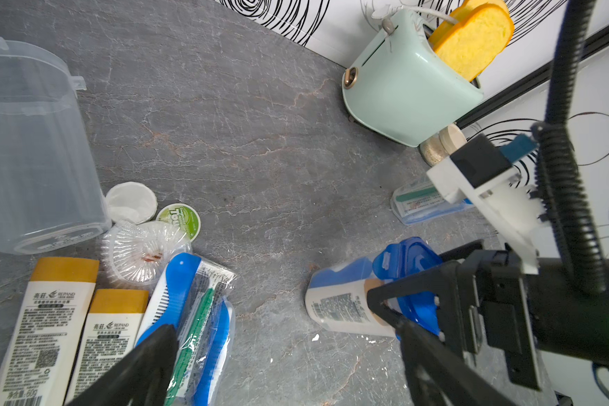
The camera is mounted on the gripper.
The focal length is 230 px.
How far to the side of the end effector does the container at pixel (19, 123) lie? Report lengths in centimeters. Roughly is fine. 22cm left.
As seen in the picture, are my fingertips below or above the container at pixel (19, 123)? Below.
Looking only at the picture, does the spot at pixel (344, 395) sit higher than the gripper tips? No.
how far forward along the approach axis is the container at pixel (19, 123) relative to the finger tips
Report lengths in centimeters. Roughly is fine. 13cm.
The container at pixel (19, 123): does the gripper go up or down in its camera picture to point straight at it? Up.
